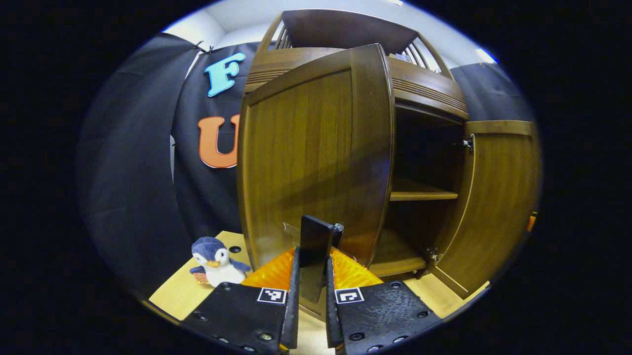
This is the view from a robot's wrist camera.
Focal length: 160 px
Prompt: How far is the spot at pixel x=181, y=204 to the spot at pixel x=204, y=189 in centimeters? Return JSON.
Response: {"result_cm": 18.5}

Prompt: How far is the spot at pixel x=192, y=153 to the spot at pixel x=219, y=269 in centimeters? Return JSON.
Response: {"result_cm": 58.1}

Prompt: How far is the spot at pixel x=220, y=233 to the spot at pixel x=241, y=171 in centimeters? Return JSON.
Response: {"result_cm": 64.5}

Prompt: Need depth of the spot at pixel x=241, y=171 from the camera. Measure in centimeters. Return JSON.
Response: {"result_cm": 27.1}

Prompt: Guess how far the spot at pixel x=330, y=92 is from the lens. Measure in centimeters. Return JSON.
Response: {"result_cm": 14.5}

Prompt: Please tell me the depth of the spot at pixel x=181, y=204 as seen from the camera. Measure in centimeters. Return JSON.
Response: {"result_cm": 58.1}

